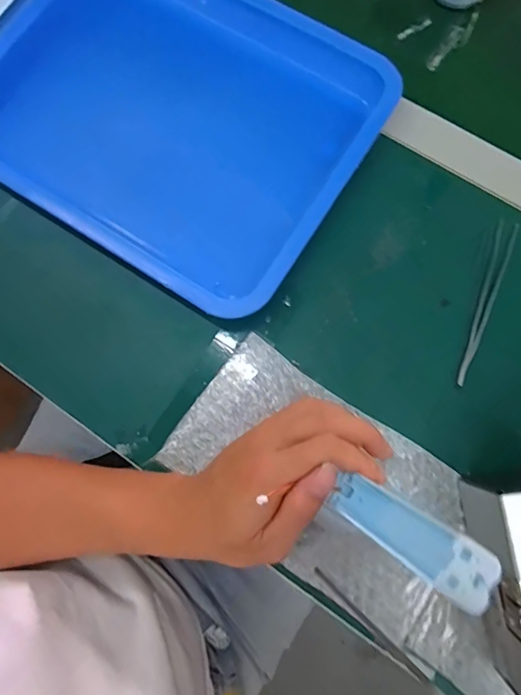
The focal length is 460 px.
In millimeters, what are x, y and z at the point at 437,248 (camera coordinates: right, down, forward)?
(148, -83, 376)

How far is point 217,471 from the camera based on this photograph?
0.31 metres

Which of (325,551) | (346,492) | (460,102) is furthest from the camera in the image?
(460,102)

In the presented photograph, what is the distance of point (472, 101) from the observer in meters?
0.42

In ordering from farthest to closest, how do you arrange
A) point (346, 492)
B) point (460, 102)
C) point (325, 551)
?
point (460, 102)
point (325, 551)
point (346, 492)

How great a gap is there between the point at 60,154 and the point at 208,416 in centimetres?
28.9

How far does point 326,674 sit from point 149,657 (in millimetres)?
901

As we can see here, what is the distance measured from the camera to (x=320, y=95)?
15.75 inches

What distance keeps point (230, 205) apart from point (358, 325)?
0.612ft

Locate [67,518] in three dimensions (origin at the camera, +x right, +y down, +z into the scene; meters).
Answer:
(-0.135, 0.119, 0.338)

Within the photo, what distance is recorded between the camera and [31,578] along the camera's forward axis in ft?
1.09

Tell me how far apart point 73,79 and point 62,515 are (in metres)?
0.38

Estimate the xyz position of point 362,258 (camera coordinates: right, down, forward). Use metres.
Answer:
(0.085, -0.075, 0.379)

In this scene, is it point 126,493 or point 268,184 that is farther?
point 268,184

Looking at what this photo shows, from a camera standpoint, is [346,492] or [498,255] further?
[498,255]

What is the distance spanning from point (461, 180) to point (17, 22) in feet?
1.39

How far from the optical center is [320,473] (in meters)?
0.27

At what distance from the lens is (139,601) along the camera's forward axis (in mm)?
369

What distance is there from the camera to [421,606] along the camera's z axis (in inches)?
13.19

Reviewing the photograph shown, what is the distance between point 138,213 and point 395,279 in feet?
0.88

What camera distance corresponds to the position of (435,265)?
37.2 centimetres

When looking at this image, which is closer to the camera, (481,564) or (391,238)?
(481,564)

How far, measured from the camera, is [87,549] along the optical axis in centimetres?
33.5
